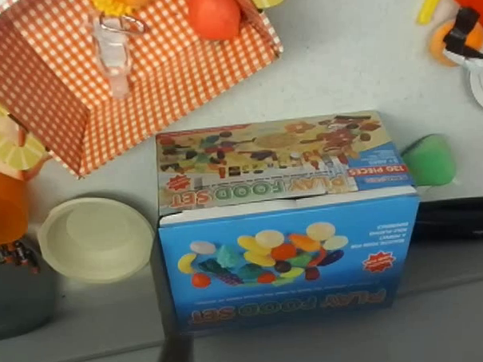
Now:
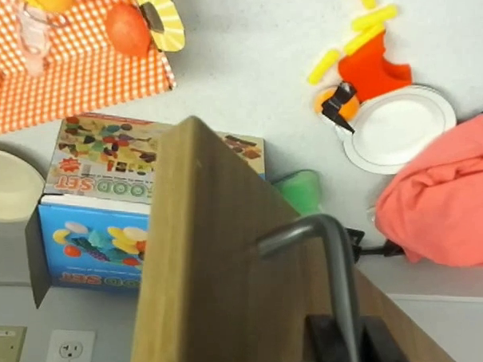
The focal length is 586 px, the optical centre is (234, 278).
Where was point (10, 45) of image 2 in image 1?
[90, 72]
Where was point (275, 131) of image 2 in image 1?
[387, 97]
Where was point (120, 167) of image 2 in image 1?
[234, 172]
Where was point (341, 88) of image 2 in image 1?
[460, 16]
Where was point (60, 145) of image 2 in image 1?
[162, 167]
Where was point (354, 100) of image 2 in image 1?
[478, 26]
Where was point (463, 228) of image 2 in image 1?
out of view
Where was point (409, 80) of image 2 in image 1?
out of view
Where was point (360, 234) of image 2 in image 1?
out of view
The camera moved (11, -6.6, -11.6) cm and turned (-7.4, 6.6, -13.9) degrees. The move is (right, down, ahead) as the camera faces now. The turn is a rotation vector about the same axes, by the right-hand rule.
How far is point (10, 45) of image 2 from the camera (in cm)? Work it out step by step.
In image 1: (90, 72)
Lens distortion: small
Corrected for the turn = (90, 72) rotated by (7.4, -6.6, 13.9) degrees = (75, -66)
Parallax in y = -66 - 45 = -111 px
Pixels from centre = -66 - 278 = -344 px
Depth = (focal length * move down - pixels from centre * move ahead) / parallax = (586 * (-6.6) - (-344) * (-11.6)) / (-111) = (-3867.6 - 3990.4) / (-111) = -7858 / (-111) = 70.8 cm
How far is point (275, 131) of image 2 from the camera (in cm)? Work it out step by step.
In image 1: (387, 97)
Lens distortion: small
Corrected for the turn = (387, 97) rotated by (7.4, -6.6, 13.9) degrees = (371, 53)
Parallax in x = 371 - 275 = 96 px
Pixels from centre = 371 - 234 = 137 px
Depth = (focal length * move right - pixels from centre * move ahead) / parallax = (586 * 11 - 137 * (-11.6)) / 96 = (6446 - (-1589.2)) / 96 = 8035.2 / 96 = 83.7 cm
